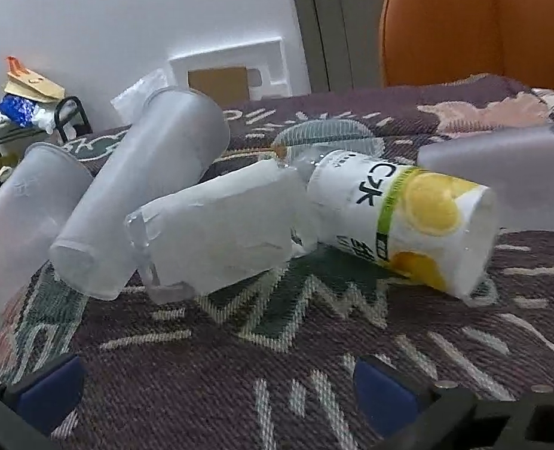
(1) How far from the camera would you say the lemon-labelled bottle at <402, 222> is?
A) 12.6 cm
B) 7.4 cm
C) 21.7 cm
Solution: C)
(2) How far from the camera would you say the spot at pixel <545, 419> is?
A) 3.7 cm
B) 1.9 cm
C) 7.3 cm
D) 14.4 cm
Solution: C)
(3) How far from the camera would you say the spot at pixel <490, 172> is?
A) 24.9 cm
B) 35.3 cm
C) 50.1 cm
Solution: A)
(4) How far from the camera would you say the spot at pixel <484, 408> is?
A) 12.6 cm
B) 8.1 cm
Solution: B)
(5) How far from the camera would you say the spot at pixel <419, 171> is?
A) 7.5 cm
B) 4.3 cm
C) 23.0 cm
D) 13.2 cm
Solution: C)
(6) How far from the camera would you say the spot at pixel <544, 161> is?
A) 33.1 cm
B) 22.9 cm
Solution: B)
